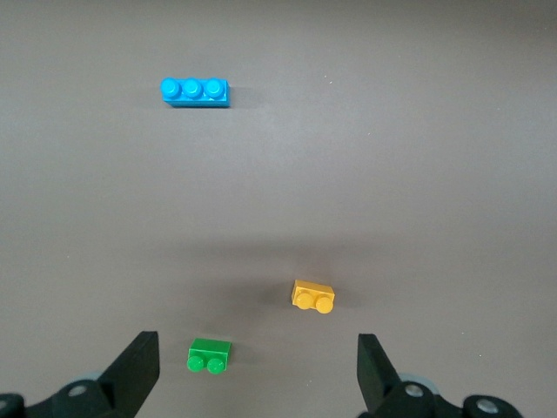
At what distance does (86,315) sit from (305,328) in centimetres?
37.2

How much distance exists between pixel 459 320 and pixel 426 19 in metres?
0.496

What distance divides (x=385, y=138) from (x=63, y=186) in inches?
20.59

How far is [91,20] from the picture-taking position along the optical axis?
51.2 cm

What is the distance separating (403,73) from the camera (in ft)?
1.737

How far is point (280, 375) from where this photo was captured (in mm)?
584

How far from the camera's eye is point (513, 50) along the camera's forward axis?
0.528 metres

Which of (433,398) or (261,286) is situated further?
(261,286)

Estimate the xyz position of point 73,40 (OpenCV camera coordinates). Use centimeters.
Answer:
(-32.0, -26.5, 51.5)

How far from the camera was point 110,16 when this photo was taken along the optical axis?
20.14 inches

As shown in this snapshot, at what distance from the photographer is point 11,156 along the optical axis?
53.2cm

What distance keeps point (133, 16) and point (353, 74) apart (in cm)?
35.1

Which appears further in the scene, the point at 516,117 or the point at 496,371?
the point at 496,371

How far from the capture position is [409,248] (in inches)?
22.11

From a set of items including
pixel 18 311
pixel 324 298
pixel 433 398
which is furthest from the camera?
pixel 18 311

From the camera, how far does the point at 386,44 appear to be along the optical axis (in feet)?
1.719

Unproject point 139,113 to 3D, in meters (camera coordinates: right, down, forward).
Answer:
(-0.223, -0.156, 0.529)
